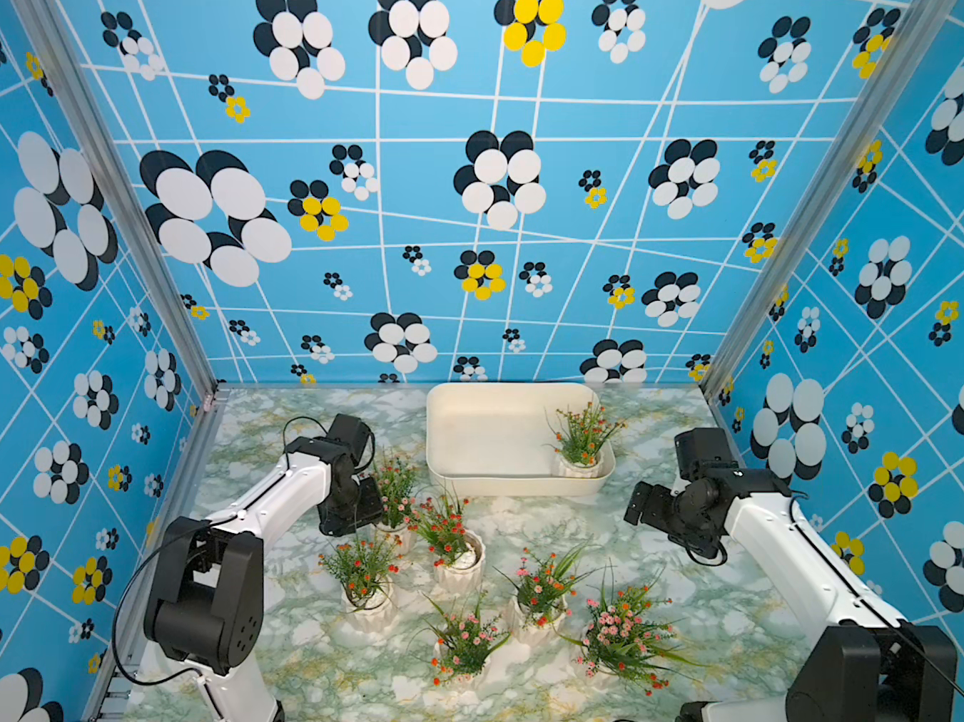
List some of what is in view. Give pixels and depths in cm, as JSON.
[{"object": "orange potted gypsophila", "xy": [581, 435], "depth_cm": 99.7}, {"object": "pink potted gypsophila", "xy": [539, 607], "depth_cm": 78.3}, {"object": "pink potted gypsophila front", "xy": [465, 640], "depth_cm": 73.6}, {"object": "pink potted gypsophila large", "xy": [624, 637], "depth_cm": 71.4}, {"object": "white plastic storage box", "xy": [496, 440], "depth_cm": 116.7}]
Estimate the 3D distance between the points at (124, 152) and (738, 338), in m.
1.224
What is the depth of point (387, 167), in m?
0.895
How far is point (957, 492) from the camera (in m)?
0.683
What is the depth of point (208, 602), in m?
0.499
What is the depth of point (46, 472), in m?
0.757
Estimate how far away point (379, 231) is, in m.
0.984
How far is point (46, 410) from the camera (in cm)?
75.3
